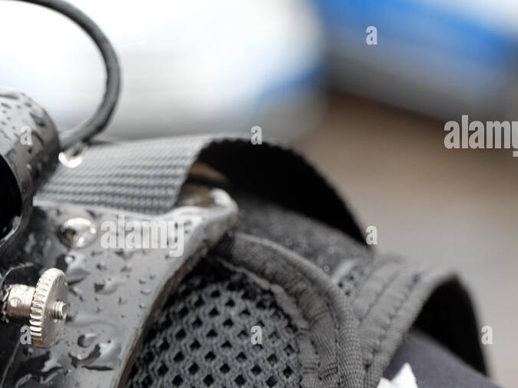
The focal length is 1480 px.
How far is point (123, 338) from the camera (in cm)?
24.7
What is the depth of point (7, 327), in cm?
24.6
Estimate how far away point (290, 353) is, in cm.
25.8
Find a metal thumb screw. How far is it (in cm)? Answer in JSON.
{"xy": [39, 306], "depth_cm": 23.8}
